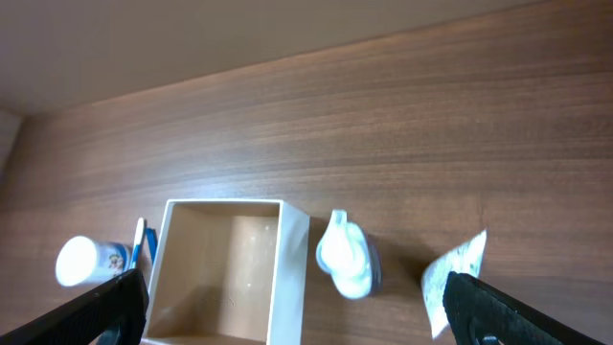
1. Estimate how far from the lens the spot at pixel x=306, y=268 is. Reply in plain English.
The spot at pixel x=306, y=268 appears at a camera distance of 45.1 centimeters.
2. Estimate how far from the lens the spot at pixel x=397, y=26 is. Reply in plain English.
The spot at pixel x=397, y=26 appears at a camera distance of 50.9 centimeters.
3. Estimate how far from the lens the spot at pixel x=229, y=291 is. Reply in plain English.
The spot at pixel x=229, y=291 appears at a camera distance of 47.8 centimeters.
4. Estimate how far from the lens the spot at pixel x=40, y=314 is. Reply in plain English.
The spot at pixel x=40, y=314 appears at a camera distance of 59.8 centimeters.
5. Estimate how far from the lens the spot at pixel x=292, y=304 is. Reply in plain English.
The spot at pixel x=292, y=304 appears at a camera distance of 39.8 centimeters.
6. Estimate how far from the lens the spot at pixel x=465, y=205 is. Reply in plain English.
The spot at pixel x=465, y=205 appears at a camera distance of 40.6 centimeters.
